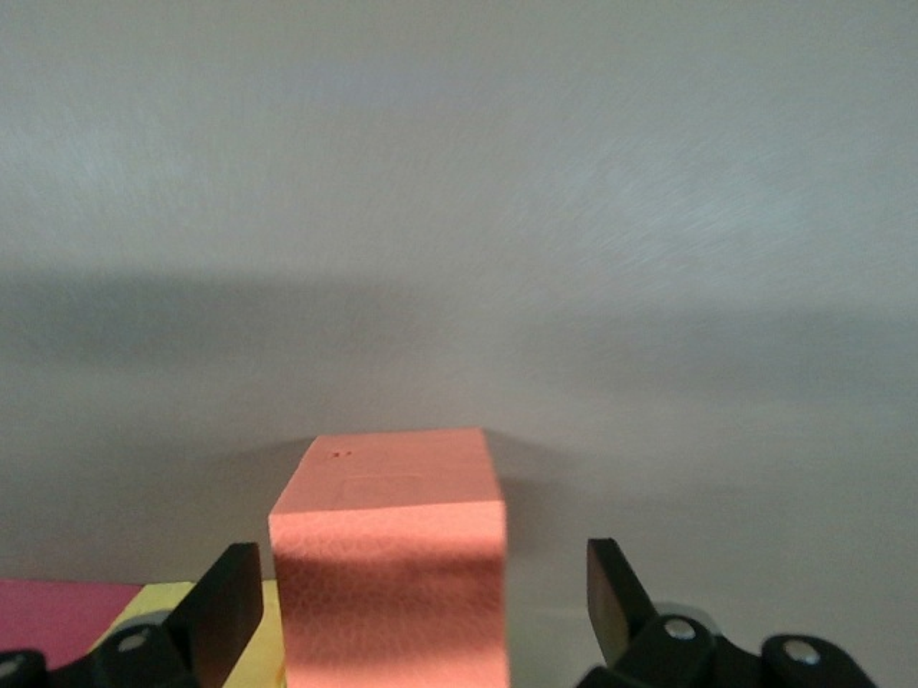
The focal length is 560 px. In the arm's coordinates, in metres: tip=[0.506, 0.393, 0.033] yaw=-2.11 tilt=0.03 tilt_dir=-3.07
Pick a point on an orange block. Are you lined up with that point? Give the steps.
Orange block: at (390, 561)
Where the gripper would land: (425, 548)
Error right in the image: about -0.008 m
Error up in the image: about 0.011 m, ignoring height (the point only appears below the landing spot because of the viewpoint)
Image right, in the arm's axes = (cos(yaw), sin(yaw)) = (cos(-2.11), sin(-2.11)) = (-0.513, -0.858)
Image up, in the arm's axes = (-sin(yaw), cos(yaw)) = (0.858, -0.513)
Move = error right * image right + error up * image up = -0.008 * (-0.513, -0.858) + 0.011 * (0.858, -0.513) = (0.014, 0.001) m
New position = tip + move = (0.506, 0.393) + (0.014, 0.001) = (0.520, 0.394) m
Length of the move = sqrt(0.014^2 + 0.001^2) = 0.014 m
Lined up (within 0.02 m)? 0.014 < 0.02, so yes
